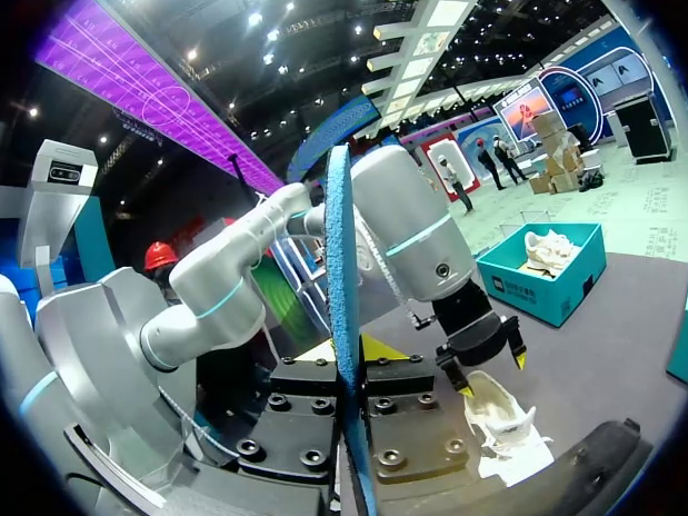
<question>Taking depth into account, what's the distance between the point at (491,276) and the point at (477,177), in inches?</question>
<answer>About 328.2 in, straight-line.</answer>
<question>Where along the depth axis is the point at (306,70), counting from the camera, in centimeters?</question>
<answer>It's about 464.6 cm away.</answer>
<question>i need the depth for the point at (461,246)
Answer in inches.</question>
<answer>Roughly 9.8 in.</answer>
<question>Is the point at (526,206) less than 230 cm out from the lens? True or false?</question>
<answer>False</answer>
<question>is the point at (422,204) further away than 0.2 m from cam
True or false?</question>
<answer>True</answer>
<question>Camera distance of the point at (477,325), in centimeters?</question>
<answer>Maybe 24.1 cm.</answer>
